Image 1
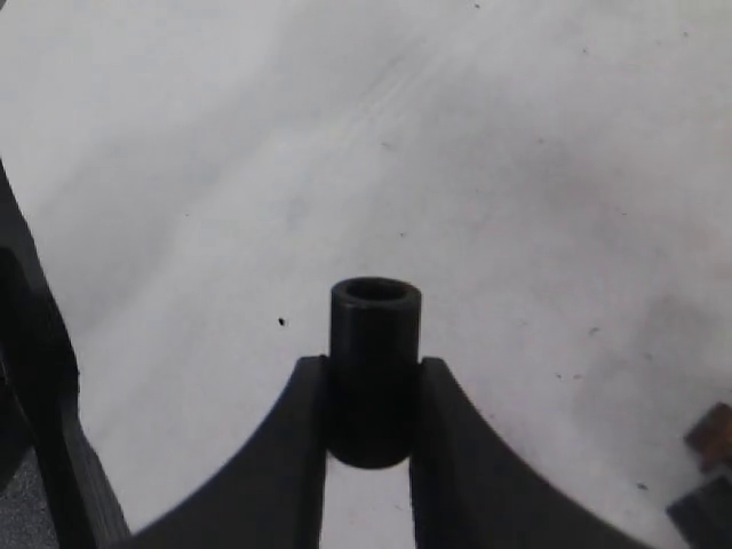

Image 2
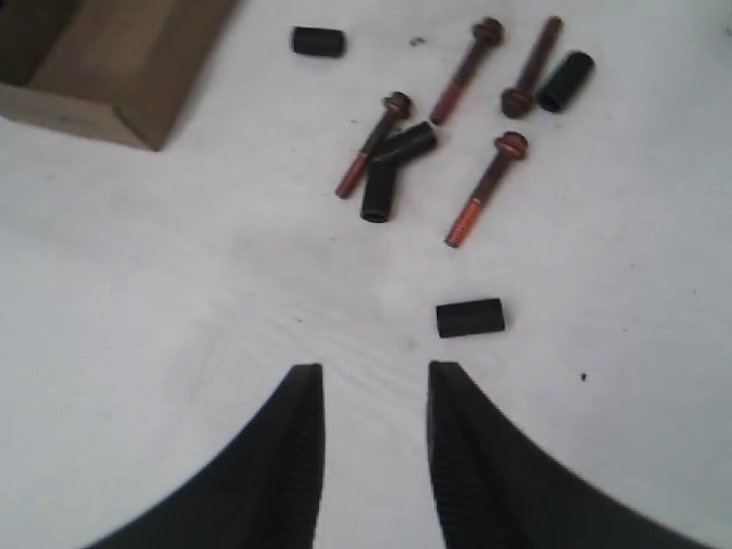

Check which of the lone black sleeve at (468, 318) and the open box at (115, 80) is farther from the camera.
the open box

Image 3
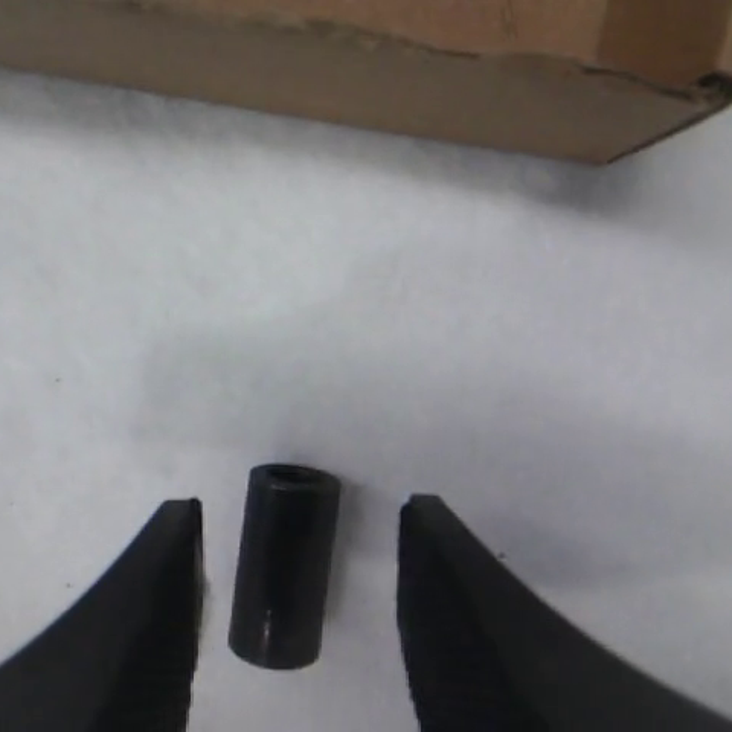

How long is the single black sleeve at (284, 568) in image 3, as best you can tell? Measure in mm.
roughly 38 mm

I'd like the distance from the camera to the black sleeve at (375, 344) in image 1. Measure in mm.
roughly 105 mm

